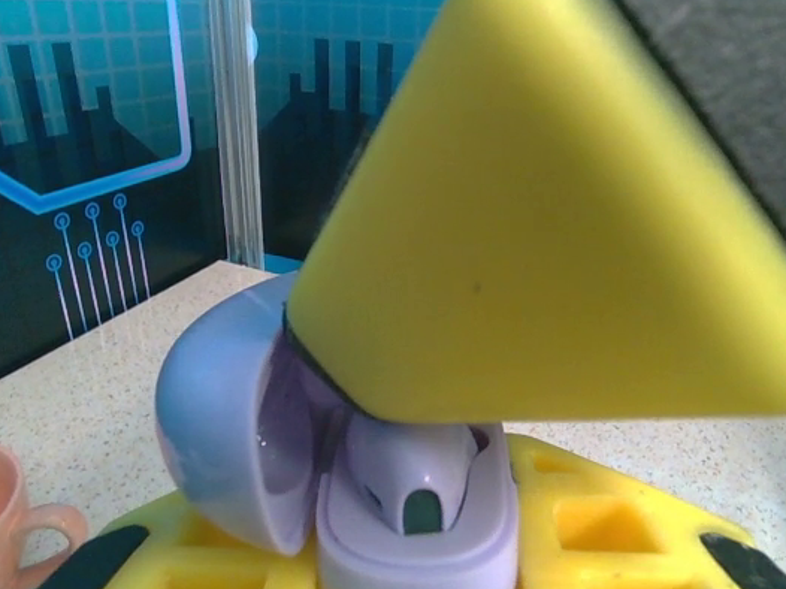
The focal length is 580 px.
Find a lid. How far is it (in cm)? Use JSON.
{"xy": [236, 411], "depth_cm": 5.0}
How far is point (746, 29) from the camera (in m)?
0.030
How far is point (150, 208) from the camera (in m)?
0.695
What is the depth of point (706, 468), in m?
0.480
